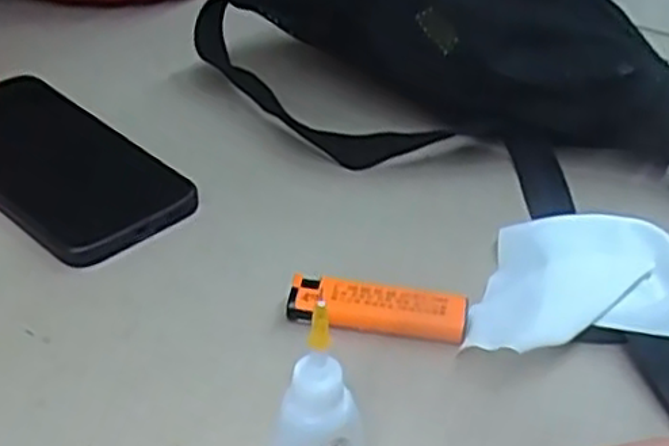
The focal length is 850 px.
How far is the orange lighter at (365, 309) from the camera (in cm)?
38.2
